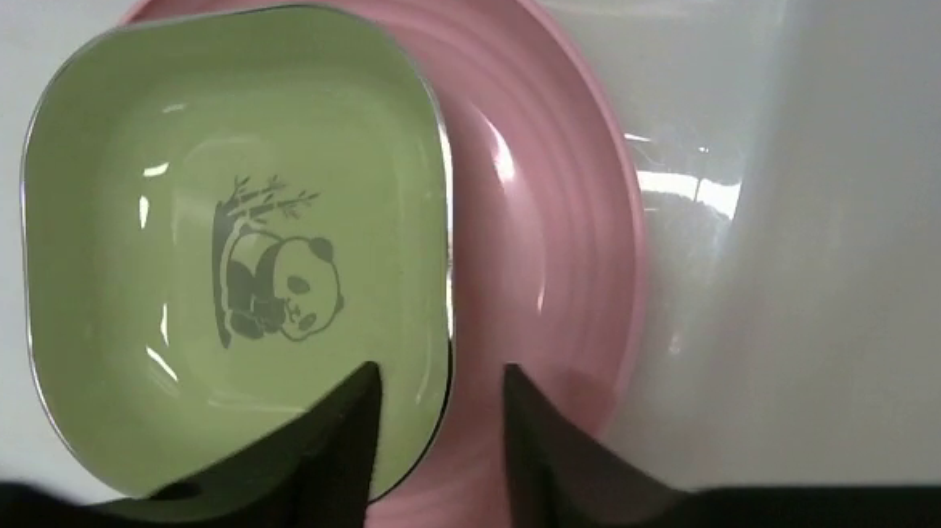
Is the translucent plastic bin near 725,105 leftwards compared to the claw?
no
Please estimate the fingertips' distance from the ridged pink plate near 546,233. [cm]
5.7 cm in a straight line.
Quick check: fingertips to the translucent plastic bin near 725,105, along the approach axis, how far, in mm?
About 72 mm, forward only.
